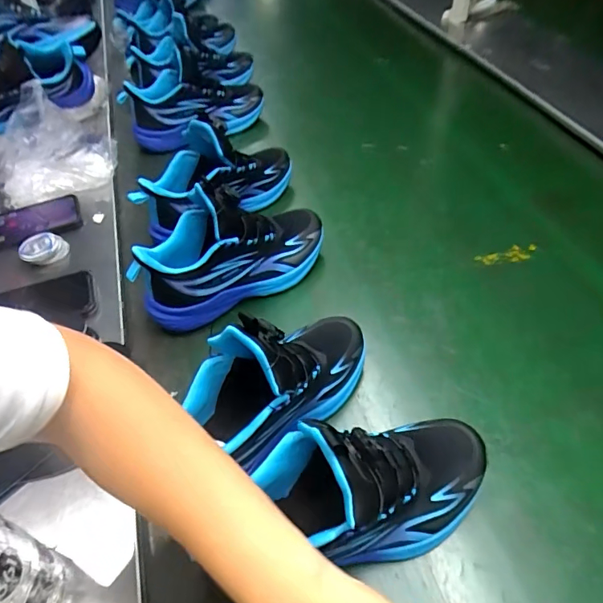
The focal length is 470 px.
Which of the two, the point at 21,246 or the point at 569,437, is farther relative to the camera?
the point at 21,246

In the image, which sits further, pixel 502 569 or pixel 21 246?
pixel 21 246

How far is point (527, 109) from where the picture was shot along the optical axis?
2.983ft

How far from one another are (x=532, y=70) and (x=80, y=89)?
97.4 cm

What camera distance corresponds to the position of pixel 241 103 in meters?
0.91

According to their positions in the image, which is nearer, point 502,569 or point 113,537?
point 502,569

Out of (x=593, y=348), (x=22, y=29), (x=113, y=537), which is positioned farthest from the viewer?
(x=22, y=29)

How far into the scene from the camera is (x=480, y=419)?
504 mm

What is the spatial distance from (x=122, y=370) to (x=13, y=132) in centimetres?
76.4

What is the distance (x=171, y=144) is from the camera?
851 mm

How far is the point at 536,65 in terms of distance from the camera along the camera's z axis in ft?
3.55

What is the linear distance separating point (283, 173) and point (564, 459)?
0.54 m

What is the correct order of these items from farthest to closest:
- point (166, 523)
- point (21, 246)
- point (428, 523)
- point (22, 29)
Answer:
point (22, 29)
point (21, 246)
point (428, 523)
point (166, 523)

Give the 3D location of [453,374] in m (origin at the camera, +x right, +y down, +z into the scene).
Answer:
(0.172, 0.083, 0.539)

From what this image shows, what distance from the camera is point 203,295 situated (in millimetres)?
569

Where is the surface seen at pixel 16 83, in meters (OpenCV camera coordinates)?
(-0.506, -0.387, 0.827)

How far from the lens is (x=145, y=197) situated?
2.058 feet

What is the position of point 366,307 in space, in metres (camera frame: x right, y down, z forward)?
(0.086, 0.009, 0.625)

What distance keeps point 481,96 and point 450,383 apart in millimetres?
759

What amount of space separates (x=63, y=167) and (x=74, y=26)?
29.1 cm

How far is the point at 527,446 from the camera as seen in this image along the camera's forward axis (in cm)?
48.3

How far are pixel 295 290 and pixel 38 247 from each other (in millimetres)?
370

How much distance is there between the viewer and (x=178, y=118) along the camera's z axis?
84.2cm
